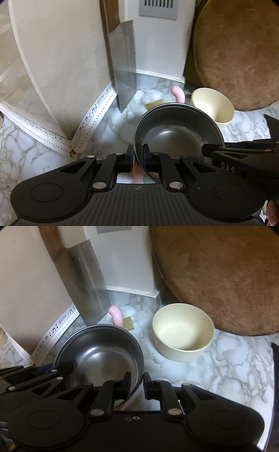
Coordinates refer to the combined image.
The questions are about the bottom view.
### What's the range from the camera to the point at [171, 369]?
roughly 23.1 centimeters

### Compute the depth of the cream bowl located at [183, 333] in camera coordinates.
roughly 27.3 centimeters

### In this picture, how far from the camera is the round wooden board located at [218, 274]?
roughly 17.0 centimeters

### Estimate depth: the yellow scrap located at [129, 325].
roughly 28.8 centimeters

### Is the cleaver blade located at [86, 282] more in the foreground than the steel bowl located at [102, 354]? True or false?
false

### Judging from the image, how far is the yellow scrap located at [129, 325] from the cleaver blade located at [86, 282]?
roughly 13.4 centimeters

